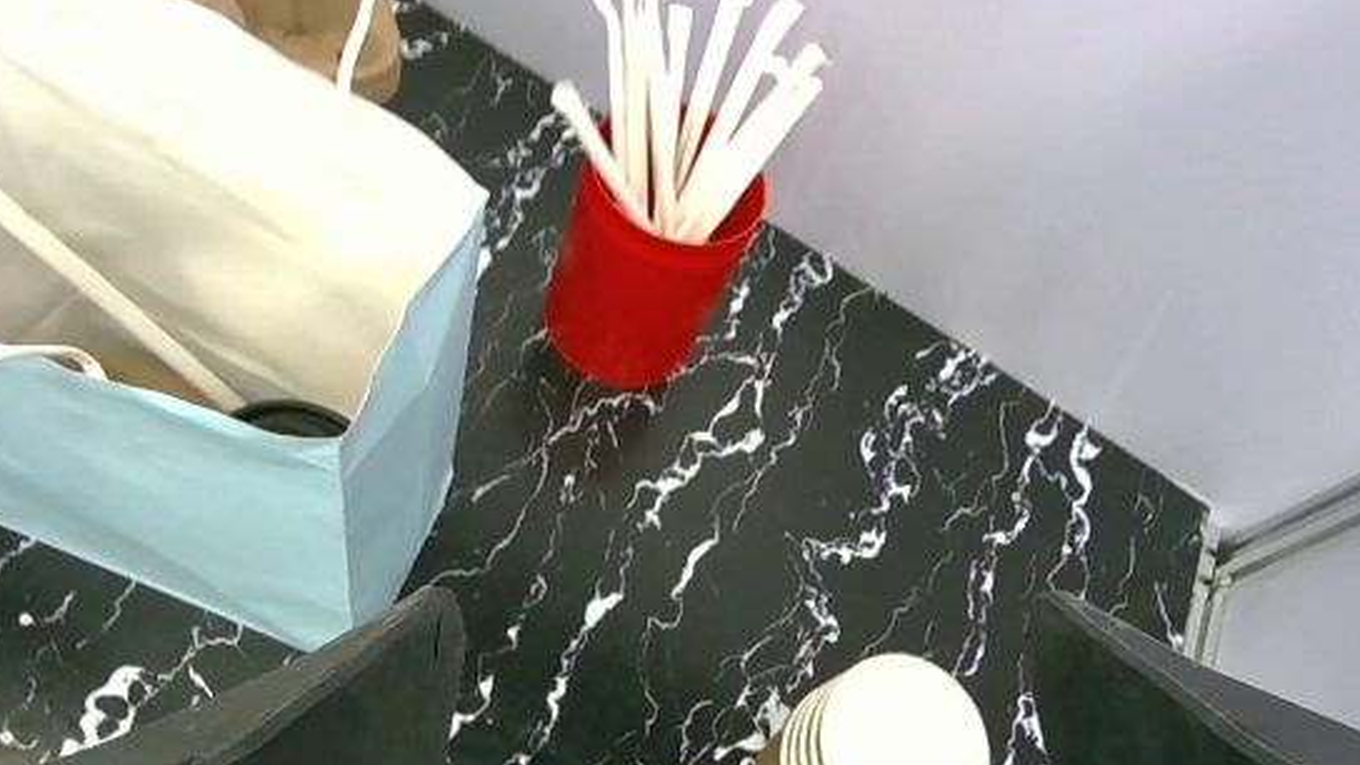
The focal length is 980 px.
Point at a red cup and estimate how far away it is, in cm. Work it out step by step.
Location: (633, 293)
Edge pixels: (563, 245), (724, 291)
Size in the image = √((724 − 563)² + (291 − 245)²) = 167 px
Physical size ≈ 9.9 cm
Distance from the camera = focal length × physical size ÷ size in the image = 980 × 9.9 ÷ 167 = 58.1 cm
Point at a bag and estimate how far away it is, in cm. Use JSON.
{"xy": [168, 193], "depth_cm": 42.5}
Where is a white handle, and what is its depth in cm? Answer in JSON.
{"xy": [11, 208], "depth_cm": 40.1}
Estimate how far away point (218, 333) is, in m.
0.50
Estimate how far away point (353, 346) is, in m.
0.48
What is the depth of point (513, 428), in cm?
61.6
